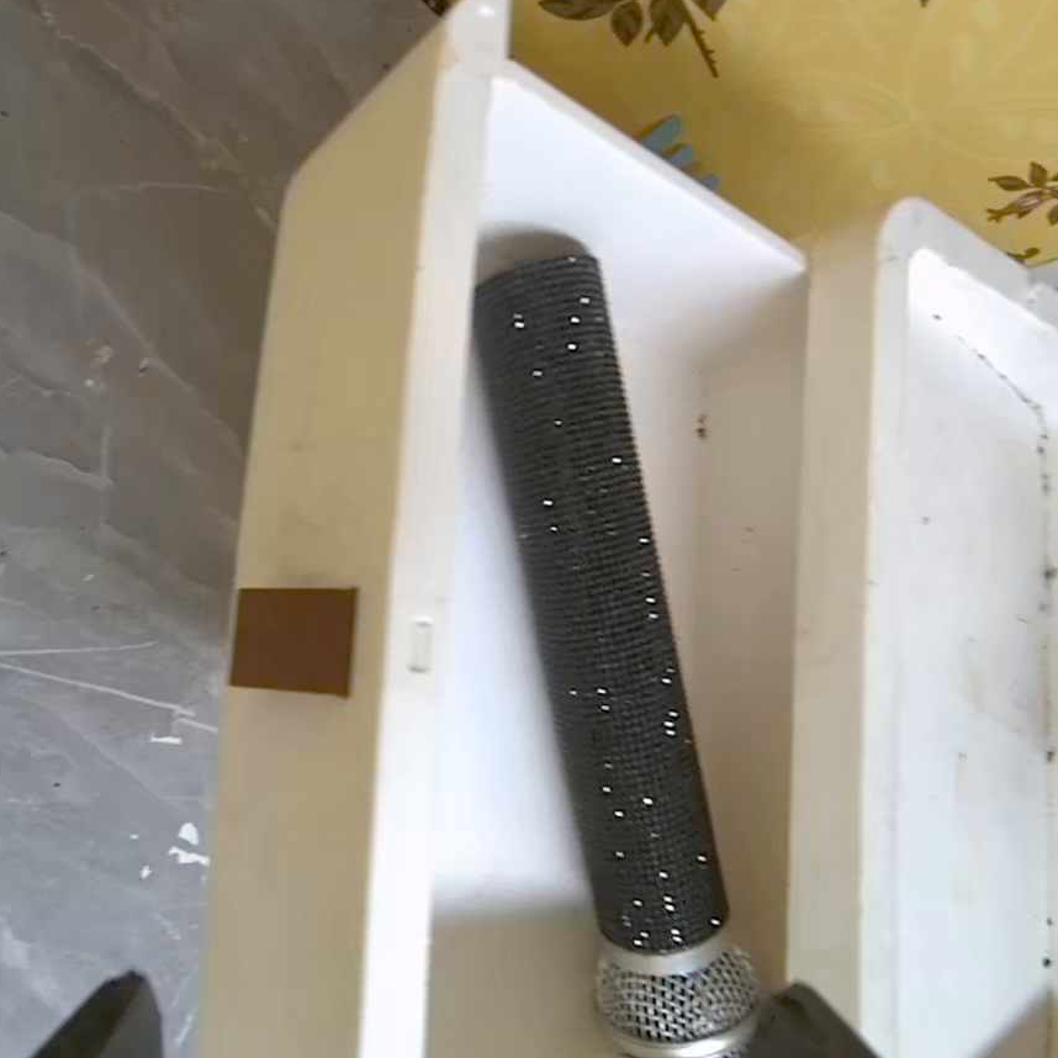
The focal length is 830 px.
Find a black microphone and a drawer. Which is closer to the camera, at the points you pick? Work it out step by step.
Black microphone: at (609, 666), depth ≈ 23.2 cm
Drawer: at (340, 487), depth ≈ 17.1 cm
Compare the depths: 17.1 < 23.2
Closer: drawer
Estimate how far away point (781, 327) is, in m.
0.257
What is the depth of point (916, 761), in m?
0.250
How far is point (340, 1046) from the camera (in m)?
0.147
